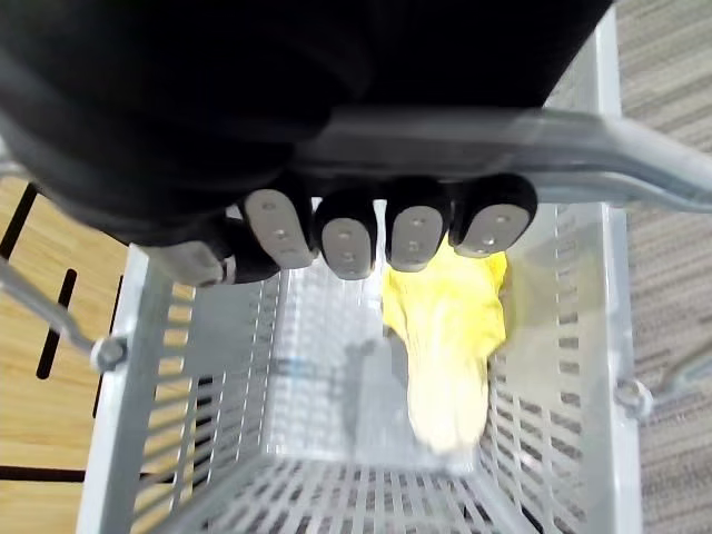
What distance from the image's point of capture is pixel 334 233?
0.085 meters

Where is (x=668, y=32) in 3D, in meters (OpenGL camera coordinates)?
(0.567, 0.438, -0.566)

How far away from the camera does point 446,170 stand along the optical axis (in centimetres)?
7.3

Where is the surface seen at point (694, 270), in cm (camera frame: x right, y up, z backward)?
(46.8, 1.3, -44.2)

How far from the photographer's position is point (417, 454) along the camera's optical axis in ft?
1.031

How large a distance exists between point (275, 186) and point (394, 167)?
0.026 metres

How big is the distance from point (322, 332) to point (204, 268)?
0.270 m

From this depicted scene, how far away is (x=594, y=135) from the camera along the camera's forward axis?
0.063m

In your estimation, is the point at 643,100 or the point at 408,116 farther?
the point at 643,100

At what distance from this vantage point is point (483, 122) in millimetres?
63

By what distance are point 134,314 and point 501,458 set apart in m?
0.269

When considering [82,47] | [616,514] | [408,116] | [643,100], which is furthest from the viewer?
[643,100]

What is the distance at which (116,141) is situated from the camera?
4.9 cm

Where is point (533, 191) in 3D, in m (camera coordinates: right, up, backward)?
(0.041, 0.020, -0.074)

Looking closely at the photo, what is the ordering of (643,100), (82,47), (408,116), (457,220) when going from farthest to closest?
(643,100)
(457,220)
(408,116)
(82,47)

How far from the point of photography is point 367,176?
0.077 m

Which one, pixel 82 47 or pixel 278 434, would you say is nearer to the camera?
pixel 82 47

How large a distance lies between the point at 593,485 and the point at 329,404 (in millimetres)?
238

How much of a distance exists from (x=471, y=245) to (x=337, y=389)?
286 millimetres

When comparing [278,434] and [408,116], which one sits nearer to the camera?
[408,116]

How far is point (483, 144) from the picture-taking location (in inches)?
2.56

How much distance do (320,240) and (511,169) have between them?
0.047 meters

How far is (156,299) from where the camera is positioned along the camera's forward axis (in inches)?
7.28
